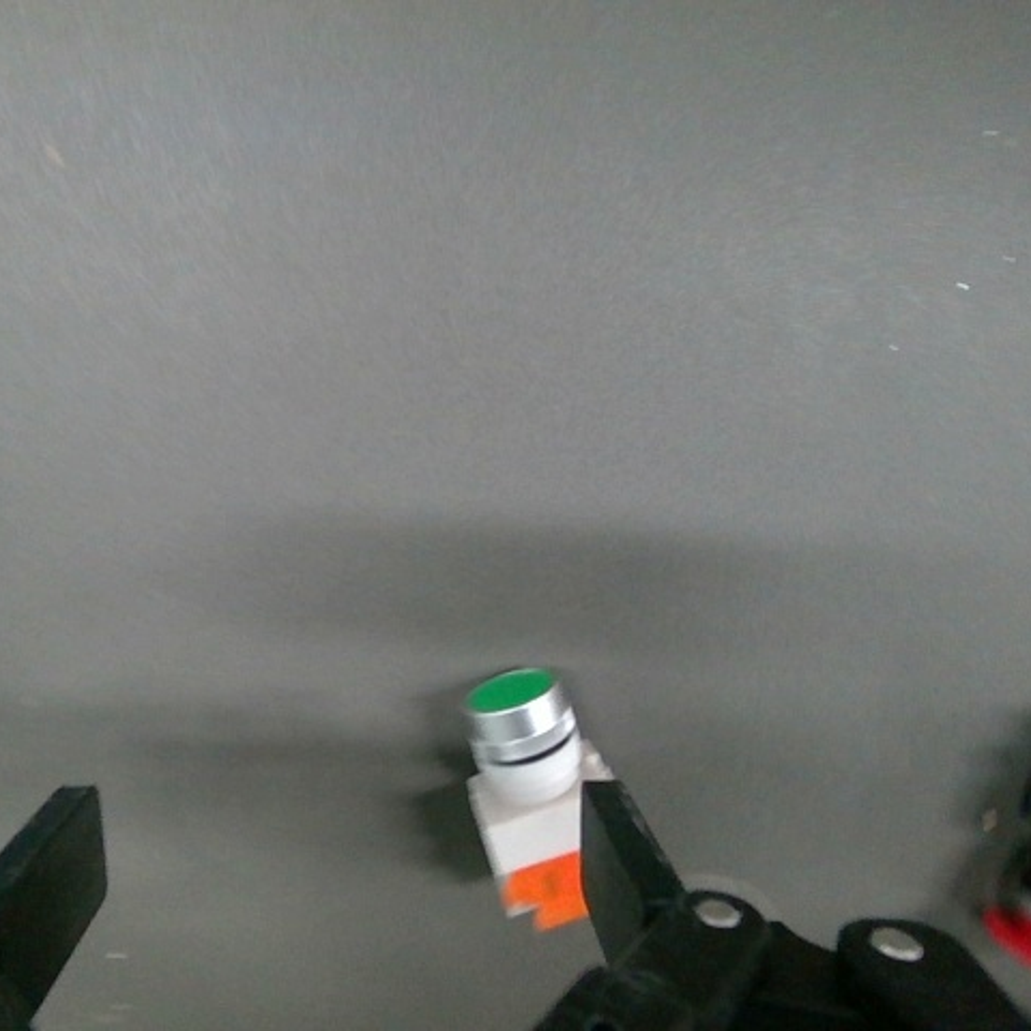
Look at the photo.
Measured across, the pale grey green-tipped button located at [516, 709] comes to 2.7 cm.
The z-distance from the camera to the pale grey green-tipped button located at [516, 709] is 21.8 cm.
